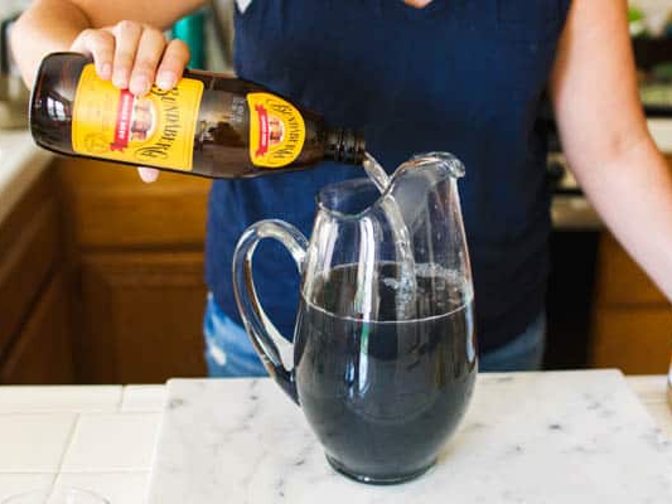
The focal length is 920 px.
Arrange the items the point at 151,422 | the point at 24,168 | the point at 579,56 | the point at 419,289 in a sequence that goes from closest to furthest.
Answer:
the point at 419,289, the point at 151,422, the point at 579,56, the point at 24,168

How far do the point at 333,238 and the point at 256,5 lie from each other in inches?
15.8

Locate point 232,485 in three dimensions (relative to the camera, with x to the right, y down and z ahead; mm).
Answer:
(-69, 156, 617)

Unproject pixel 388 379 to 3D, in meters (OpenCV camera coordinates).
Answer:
(0.03, 0.08, 0.58)

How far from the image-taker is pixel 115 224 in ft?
6.10

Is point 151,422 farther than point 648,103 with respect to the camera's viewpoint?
No

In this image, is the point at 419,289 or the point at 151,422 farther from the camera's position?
the point at 151,422

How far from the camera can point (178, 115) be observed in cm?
63

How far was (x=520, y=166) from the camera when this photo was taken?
0.99 metres

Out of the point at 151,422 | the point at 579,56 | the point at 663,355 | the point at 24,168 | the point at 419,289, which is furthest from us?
the point at 663,355

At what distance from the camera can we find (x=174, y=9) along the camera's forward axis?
950 millimetres

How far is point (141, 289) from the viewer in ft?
6.27

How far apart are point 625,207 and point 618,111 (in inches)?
4.0

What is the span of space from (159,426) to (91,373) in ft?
4.21

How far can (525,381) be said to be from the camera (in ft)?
2.50

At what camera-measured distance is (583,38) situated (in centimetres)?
95

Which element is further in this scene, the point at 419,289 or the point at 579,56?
the point at 579,56

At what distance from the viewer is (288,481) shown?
0.62 meters

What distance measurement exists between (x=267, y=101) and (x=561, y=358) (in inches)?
53.6

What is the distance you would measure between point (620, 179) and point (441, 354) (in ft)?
1.46

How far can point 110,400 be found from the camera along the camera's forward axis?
0.77 m

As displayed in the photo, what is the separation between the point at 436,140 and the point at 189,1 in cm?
29

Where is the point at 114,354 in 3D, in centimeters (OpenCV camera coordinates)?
(-47, 22, 196)
